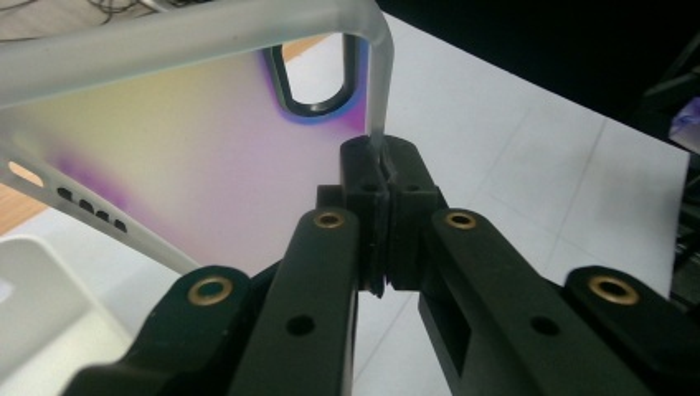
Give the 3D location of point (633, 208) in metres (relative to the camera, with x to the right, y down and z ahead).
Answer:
(0.321, 0.012, 0.403)

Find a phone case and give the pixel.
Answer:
(190,149)

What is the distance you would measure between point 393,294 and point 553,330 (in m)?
0.261

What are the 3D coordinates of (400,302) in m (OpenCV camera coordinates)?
(0.043, 0.089, 0.304)

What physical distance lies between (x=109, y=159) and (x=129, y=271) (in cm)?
21.2

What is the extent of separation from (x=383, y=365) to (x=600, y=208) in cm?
30.5

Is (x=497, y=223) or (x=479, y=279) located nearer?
(x=479, y=279)

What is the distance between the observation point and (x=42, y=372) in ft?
0.790

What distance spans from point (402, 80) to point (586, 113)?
265 millimetres

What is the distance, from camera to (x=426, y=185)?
9.2 centimetres

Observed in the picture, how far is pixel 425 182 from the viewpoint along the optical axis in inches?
3.66

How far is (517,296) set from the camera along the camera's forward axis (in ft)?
0.195

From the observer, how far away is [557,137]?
46.0cm

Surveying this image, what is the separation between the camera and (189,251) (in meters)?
0.175

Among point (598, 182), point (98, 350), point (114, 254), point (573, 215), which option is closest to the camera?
point (98, 350)

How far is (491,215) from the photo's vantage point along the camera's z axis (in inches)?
14.66

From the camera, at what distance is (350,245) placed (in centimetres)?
7.3

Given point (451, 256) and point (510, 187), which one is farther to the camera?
point (510, 187)
